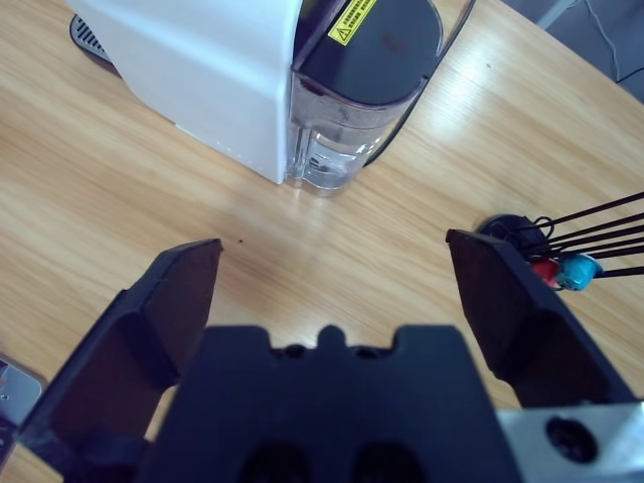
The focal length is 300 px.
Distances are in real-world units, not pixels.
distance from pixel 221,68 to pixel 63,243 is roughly 23.2cm
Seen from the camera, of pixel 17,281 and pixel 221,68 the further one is pixel 17,281.
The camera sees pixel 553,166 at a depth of 39.7cm.
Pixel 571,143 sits 40.9cm from the camera.
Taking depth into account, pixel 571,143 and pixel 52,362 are 65.3cm apart.
